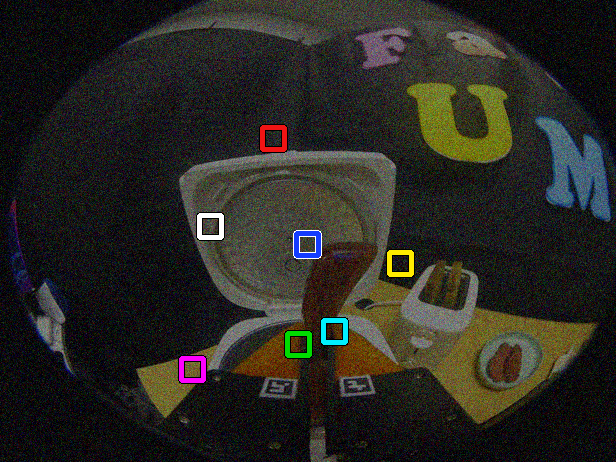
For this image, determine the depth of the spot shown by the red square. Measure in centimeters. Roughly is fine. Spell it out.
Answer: Eighty-eight centimetres.
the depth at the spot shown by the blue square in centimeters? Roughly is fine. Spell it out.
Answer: Twenty-three centimetres.
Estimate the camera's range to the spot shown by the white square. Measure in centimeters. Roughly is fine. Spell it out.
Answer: Twenty centimetres.
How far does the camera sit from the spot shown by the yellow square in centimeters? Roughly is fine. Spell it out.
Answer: Sixty-four centimetres.
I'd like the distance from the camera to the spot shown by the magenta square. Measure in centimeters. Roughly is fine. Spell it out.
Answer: Thirty centimetres.
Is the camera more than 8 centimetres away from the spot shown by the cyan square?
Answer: Yep.
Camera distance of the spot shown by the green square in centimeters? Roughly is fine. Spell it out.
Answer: Ten centimetres.
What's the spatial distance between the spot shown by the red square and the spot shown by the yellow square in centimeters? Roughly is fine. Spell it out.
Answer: Eighty-two centimetres.
